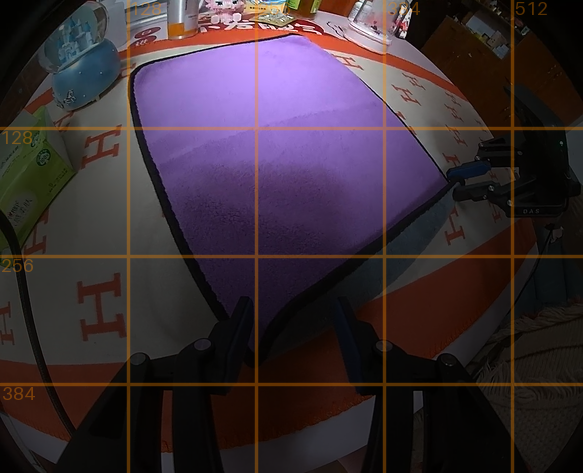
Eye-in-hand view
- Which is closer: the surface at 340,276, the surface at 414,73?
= surface at 340,276
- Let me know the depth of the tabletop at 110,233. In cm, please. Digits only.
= 12.6
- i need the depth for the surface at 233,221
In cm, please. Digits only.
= 14.7
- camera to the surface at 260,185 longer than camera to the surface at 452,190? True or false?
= false
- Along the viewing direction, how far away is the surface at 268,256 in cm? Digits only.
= 14.6
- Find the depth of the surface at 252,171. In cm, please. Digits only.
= 16.0
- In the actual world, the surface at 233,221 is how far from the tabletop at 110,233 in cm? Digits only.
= 9.7
